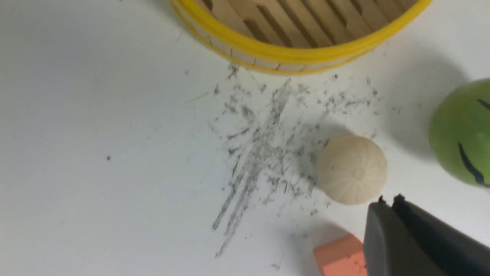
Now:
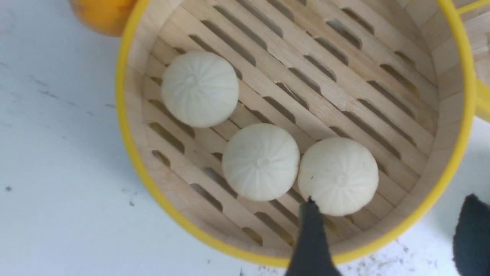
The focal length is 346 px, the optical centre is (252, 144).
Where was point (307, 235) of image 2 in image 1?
on the gripper
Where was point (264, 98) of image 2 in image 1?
out of view
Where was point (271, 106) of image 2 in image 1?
out of view
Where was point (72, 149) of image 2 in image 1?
out of view
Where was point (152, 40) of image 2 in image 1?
out of view
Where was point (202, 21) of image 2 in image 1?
out of view
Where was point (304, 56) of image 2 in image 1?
out of view
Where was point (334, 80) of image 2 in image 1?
out of view
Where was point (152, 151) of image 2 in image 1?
out of view
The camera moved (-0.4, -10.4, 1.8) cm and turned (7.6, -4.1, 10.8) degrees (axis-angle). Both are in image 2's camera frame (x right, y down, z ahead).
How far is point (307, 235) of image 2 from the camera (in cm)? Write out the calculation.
Same point in image 1: it moves with the camera, so can't triangulate
Estimated depth ≈ 9.3 cm
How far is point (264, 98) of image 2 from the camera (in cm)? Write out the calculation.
Same point in image 1: out of view, so can't triangulate
Estimated depth ≈ 25.3 cm
